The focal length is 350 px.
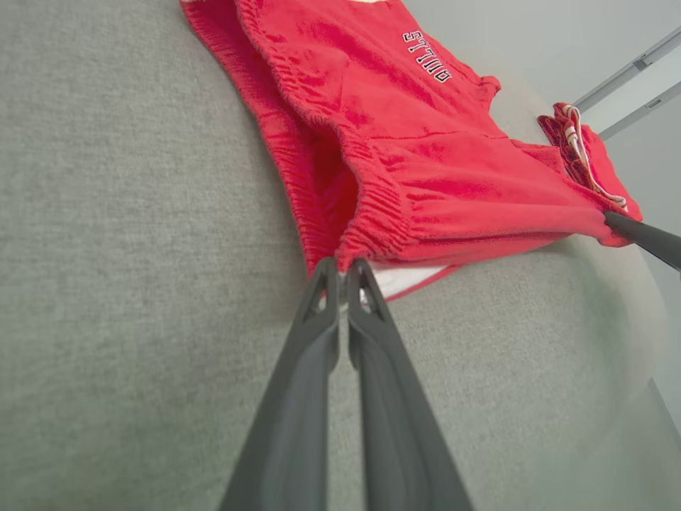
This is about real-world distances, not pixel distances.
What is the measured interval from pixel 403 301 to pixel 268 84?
13.8cm

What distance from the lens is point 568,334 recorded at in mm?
267

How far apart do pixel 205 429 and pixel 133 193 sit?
9.2 cm

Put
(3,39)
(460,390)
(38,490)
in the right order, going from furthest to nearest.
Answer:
(460,390)
(3,39)
(38,490)

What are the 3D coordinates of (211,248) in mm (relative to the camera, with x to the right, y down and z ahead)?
(-53, -3, 145)

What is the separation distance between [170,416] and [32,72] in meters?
0.142

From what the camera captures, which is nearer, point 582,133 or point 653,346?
point 653,346

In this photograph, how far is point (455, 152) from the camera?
229 mm

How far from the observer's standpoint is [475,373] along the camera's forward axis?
0.199m

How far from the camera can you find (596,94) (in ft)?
3.523

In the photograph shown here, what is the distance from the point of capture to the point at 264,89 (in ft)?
0.601

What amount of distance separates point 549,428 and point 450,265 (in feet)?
0.401

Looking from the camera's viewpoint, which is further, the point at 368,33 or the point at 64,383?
the point at 368,33

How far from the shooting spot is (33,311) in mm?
110

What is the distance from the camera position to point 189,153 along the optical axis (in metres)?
0.153

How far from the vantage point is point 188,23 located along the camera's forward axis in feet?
0.601

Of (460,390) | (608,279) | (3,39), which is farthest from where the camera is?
(608,279)

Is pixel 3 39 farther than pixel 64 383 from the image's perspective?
Yes

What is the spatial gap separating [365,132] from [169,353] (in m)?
0.150

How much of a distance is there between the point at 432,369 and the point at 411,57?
0.779 feet

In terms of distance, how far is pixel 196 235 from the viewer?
14.3 centimetres

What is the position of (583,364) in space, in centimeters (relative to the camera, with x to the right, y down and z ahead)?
(18.9, 8.5, 26.4)

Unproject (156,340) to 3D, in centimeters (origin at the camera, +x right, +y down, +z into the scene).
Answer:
(-6.5, 3.0, 12.5)
